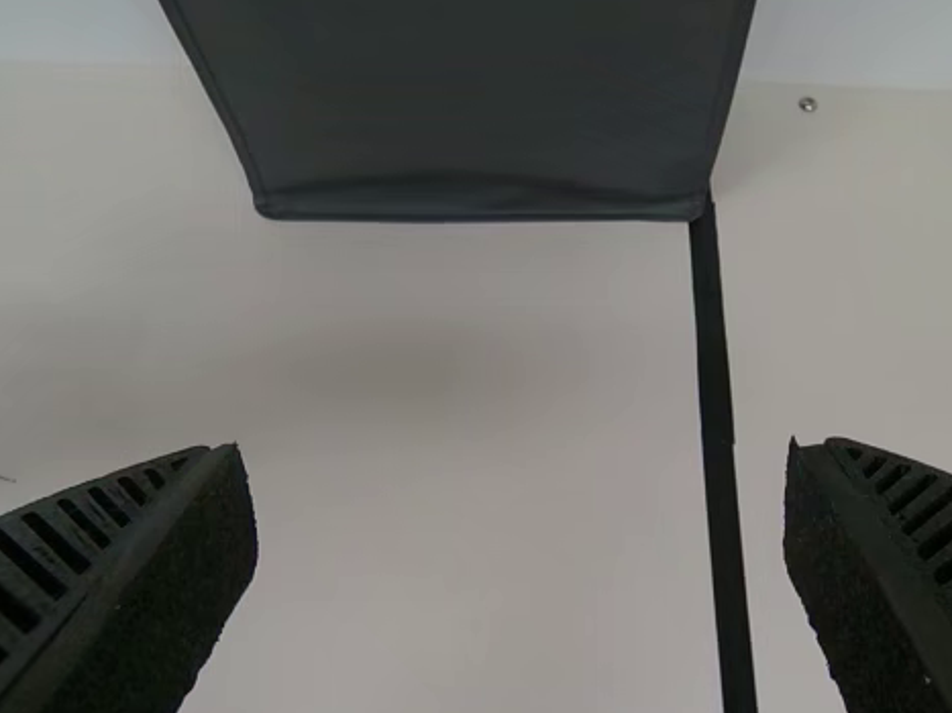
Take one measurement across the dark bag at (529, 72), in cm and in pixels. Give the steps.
True size ≈ 28.9 cm
Opposite edges: (198, 72), (736, 72)
Size in pixels = 736 - 198 = 538 px
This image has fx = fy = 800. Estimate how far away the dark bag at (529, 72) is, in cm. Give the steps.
Distance = focal length · true size / size in pixels = 800 · 28.9 / 538 = 43.0 cm
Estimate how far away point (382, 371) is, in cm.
48.1
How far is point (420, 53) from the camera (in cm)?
40.3
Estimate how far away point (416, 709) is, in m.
0.40
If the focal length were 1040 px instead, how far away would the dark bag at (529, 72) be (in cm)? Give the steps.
Distance = focal length · true size / size in pixels = 1040 · 28.9 / 538 = 55.9 cm
